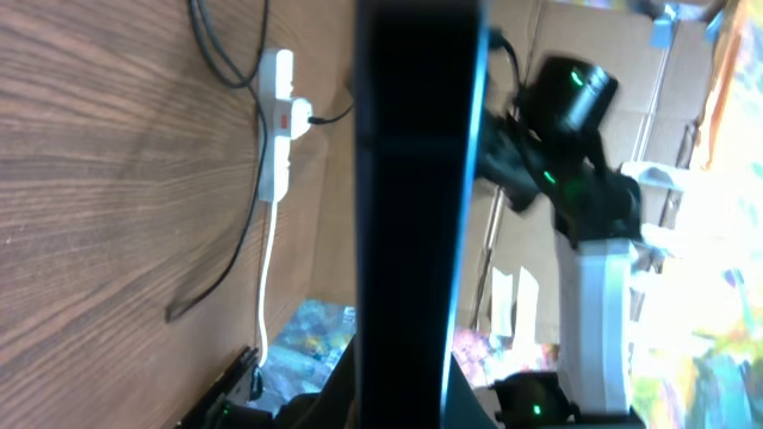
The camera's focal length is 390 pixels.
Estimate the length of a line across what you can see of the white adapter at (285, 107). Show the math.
True span ≈ 20.3 cm
Edges: (285, 49), (285, 193)
Span in pixels = 193 - 49 = 144 px
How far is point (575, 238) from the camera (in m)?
0.357
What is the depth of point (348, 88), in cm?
95.9
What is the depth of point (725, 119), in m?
0.890
